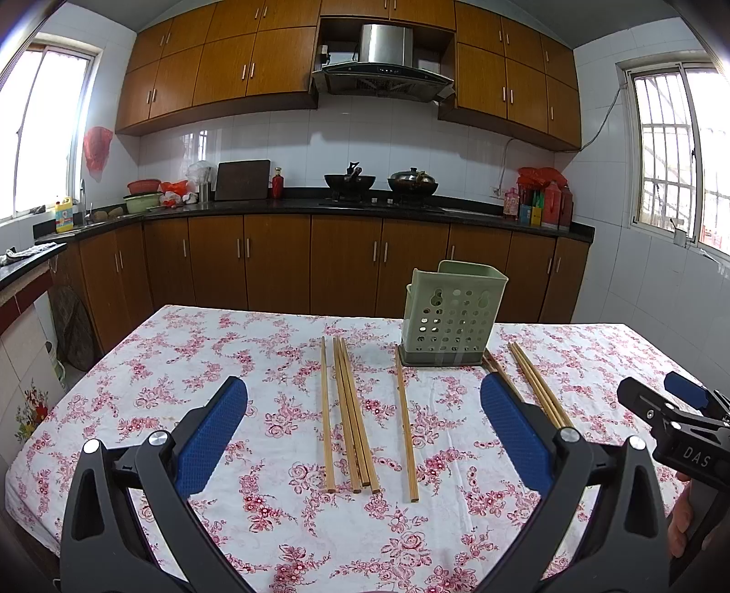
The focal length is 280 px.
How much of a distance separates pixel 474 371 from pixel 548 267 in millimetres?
1666

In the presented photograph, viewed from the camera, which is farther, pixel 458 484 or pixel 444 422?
pixel 444 422

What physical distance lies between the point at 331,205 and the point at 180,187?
1.320 m

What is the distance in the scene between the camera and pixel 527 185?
72.09 inches

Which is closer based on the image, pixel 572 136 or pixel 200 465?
pixel 200 465

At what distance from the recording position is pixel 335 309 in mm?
1655

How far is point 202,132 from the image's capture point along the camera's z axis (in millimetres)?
1692

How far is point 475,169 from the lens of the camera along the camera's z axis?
75.40 inches

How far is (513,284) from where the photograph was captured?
1.650 m

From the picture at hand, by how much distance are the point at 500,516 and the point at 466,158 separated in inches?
87.78

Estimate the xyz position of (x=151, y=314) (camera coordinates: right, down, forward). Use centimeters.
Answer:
(-149.4, 12.5, 156.1)

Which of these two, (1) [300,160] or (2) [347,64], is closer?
(2) [347,64]

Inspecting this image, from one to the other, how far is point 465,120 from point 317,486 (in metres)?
2.205

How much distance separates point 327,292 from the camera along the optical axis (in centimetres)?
161.2

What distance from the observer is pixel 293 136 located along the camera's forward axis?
1.778 meters

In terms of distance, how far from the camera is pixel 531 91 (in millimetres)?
1343

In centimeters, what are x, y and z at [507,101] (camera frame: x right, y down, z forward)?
(97.6, -133.0, 138.9)

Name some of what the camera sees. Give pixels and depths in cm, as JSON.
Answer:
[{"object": "kitchen counter", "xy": [291, 208], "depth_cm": 142.6}, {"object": "floral tablecloth", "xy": [182, 365], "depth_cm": 33.6}, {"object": "stove", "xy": [379, 201], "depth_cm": 164.6}, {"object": "single chopstick", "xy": [406, 424], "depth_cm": 28.7}, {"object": "pale green perforated utensil holder", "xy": [452, 319], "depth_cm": 37.5}]
